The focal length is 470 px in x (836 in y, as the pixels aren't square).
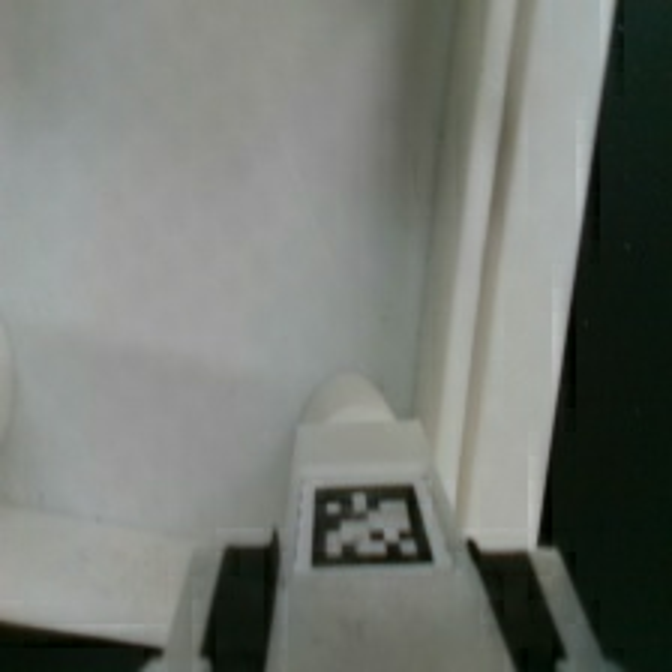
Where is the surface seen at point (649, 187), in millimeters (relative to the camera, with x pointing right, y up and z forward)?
(101, 26, 156)

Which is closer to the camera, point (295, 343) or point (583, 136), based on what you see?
point (583, 136)

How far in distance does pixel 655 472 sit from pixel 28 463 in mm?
204

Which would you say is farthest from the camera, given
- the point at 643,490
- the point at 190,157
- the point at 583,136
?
the point at 643,490

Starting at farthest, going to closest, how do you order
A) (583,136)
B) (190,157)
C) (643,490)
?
1. (643,490)
2. (190,157)
3. (583,136)

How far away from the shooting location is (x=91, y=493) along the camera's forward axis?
0.476 ft

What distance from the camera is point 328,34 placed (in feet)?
0.463

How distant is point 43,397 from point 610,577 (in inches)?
7.41

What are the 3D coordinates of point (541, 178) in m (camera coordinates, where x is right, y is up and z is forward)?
(0.051, 0.022, 0.120)

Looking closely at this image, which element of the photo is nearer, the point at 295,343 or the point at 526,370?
the point at 526,370

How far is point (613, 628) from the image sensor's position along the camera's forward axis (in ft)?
0.552

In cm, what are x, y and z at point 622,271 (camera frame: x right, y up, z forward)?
(9.3, 1.1, 15.8)

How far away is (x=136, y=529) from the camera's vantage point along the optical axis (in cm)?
14.7

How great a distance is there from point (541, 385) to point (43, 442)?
0.469 ft

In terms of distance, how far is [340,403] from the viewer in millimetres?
142

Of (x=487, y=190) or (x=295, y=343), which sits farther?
(x=295, y=343)

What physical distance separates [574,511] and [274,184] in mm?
118

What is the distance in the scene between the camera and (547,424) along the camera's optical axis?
4.94 inches

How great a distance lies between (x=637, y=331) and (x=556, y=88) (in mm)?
71

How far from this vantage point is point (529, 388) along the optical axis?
12.4cm

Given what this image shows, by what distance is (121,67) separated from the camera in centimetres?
13.5

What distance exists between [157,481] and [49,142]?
0.207 feet

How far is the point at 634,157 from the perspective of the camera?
15.5 centimetres
